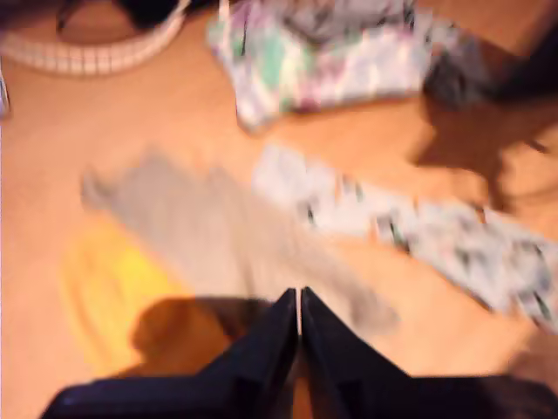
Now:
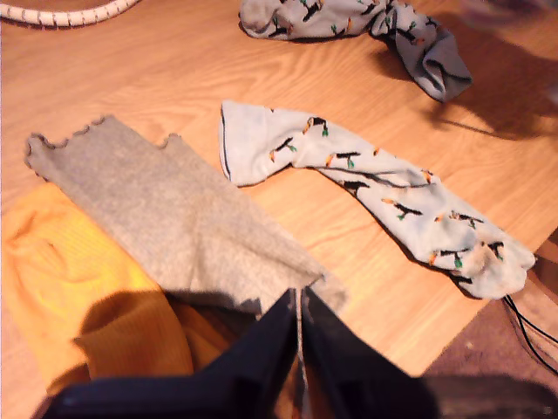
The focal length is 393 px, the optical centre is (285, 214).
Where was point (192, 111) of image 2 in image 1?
[231, 135]
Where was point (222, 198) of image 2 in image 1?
[266, 221]
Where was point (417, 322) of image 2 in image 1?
[476, 342]
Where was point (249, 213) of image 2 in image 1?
[294, 235]
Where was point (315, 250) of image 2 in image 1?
[362, 270]
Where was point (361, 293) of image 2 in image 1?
[414, 313]
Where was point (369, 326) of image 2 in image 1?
[424, 347]
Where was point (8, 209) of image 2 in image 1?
[65, 242]
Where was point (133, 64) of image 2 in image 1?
[174, 93]
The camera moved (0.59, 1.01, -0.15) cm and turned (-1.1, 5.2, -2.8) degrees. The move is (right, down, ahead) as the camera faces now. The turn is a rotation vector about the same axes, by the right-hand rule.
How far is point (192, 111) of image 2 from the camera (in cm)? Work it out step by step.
Match in image 1: (231, 135)
Lens distortion: small
Without the rotation = (231, 135) rotated by (1.1, -5.2, 2.8) degrees = (198, 122)
Disparity in y = 122 - 111 = 11 px
Pixels from centre = 122 - 214 = -92 px
Depth = (focal length * move down - pixels from centre * move ahead) / disparity = (393 * 1.01 - (-92) * (-0.15)) / 11 = (396.93 - 13.8) / 11 = 383.13 / 11 = 34.8 cm
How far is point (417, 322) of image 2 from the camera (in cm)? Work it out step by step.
Match in image 1: (476, 342)
Lens distortion: small
Without the rotation = (476, 342) rotated by (1.1, -5.2, 2.8) degrees = (427, 337)
Disparity in y = 337 - 322 = 15 px
Pixels from centre = 337 - 214 = 123 px
Depth = (focal length * move down - pixels from centre * move ahead) / disparity = (393 * 1.01 - 123 * (-0.15)) / 15 = (396.93 - (-18.45)) / 15 = 415.38 / 15 = 27.7 cm
